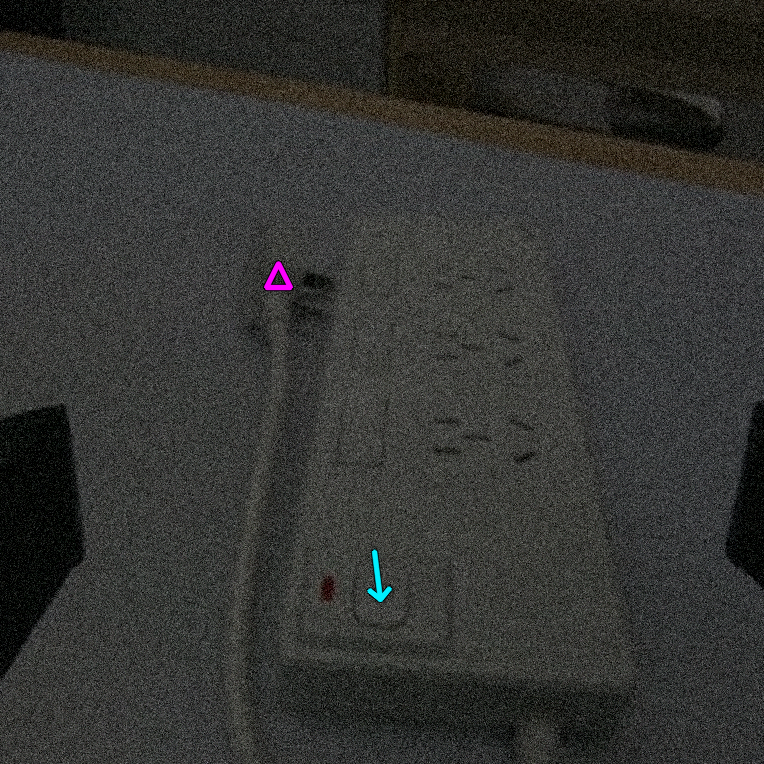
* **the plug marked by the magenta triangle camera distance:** 27.1 centimeters
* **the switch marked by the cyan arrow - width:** 1.3 centimeters
